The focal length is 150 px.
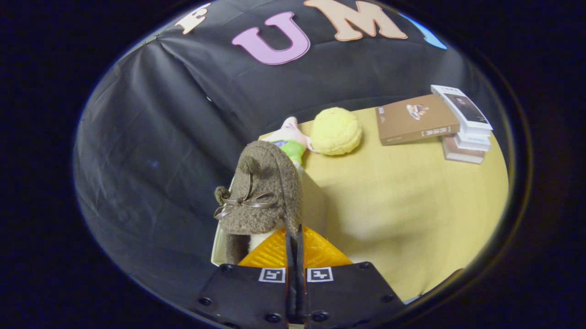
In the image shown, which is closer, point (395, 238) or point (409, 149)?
point (395, 238)

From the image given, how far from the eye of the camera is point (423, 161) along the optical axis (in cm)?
30.6

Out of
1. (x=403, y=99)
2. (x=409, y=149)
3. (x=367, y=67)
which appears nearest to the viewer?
(x=409, y=149)

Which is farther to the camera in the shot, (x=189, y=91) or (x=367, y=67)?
(x=189, y=91)

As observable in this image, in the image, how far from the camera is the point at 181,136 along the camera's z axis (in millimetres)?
569

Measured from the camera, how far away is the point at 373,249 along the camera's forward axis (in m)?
0.274

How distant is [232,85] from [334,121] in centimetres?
60.1

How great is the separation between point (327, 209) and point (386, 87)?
64.5 centimetres

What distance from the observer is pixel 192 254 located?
1.698ft

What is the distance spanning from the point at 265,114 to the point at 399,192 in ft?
2.455

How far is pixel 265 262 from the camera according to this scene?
0.083 m

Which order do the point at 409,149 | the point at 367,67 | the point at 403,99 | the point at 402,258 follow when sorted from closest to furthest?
the point at 402,258 < the point at 409,149 < the point at 367,67 < the point at 403,99

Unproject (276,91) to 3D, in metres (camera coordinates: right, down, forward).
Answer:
(-0.099, -0.446, 0.642)

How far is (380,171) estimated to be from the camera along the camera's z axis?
1.200 feet

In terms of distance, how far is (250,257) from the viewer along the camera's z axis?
3.42 inches

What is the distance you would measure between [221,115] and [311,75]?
0.551 meters

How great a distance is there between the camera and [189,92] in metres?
0.539

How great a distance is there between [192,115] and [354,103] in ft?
2.709

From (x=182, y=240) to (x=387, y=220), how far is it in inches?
33.89

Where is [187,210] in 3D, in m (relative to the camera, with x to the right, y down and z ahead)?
(-0.547, 0.232, 0.588)

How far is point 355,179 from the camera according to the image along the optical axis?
1.280ft

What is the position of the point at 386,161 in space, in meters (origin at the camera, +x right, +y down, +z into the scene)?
(0.253, -0.029, 0.369)

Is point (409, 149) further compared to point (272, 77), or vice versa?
point (272, 77)
